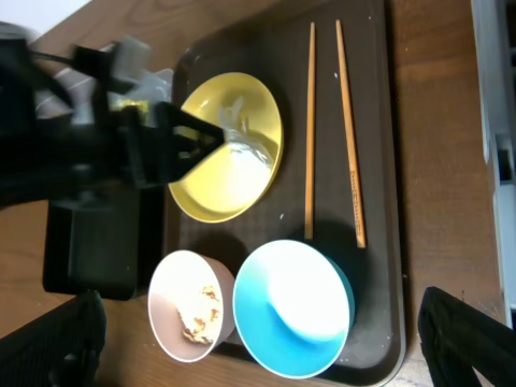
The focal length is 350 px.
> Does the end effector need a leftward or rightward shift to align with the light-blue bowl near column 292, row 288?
right
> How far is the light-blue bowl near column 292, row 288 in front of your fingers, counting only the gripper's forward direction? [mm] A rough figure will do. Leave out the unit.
212
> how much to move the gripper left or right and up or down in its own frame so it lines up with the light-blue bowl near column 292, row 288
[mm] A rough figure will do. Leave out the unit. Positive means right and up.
(38, -167)
